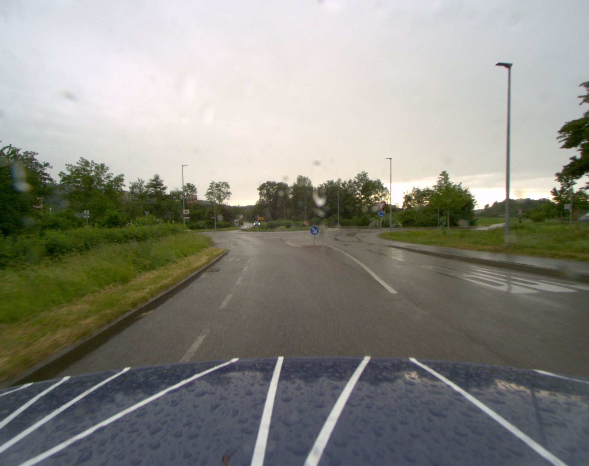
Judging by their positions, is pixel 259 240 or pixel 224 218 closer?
pixel 259 240

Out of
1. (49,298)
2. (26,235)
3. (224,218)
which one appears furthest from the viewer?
(224,218)

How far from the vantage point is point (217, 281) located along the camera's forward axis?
25.8 ft

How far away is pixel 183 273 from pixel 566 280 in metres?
10.6

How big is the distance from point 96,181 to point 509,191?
6661 cm

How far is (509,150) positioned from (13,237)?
28066 mm

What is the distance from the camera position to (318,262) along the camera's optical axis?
1056 centimetres

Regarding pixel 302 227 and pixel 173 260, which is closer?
pixel 173 260

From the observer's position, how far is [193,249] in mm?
12552

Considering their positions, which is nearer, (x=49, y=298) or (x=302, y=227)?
(x=49, y=298)

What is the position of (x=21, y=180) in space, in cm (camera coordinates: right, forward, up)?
(-1900, 1676, 363)

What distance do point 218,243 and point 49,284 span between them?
16995 millimetres

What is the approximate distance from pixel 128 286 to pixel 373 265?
25.7ft

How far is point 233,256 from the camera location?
46.1 ft

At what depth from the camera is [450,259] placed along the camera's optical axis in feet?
37.0

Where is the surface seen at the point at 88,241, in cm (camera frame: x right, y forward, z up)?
(-686, 818, -29)

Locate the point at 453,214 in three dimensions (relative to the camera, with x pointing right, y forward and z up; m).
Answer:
(29.32, 49.05, 3.48)

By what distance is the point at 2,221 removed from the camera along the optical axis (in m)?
15.3

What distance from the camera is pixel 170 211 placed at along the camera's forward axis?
245 feet

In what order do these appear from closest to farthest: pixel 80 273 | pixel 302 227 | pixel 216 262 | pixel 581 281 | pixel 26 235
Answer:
pixel 80 273
pixel 581 281
pixel 216 262
pixel 26 235
pixel 302 227

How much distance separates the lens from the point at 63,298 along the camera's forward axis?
4.64 m

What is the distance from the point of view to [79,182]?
4898 cm

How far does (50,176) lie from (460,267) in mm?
77973
